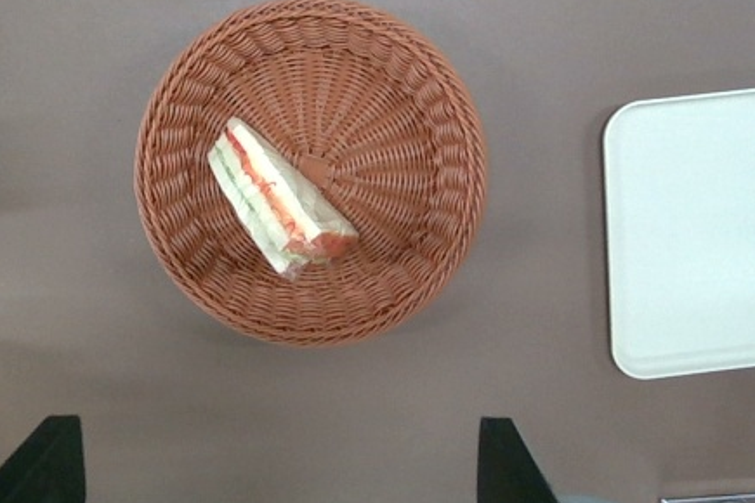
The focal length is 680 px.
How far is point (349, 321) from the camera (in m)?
0.59
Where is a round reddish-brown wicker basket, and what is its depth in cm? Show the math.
Position in the image: (415, 97)
Edge pixels: (134, 171), (485, 171)
Apparent size = 485 − 134 = 351 px
Actual size ≈ 29.2 cm
Depth = focal length × actual size / apparent size = 680 × 29.2 / 351 = 56.6 cm
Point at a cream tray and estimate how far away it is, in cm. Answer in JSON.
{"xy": [748, 221], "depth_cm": 62.7}
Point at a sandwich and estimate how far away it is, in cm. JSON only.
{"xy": [278, 195], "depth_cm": 51.9}
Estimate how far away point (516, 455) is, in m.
0.13
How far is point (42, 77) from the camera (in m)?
0.60
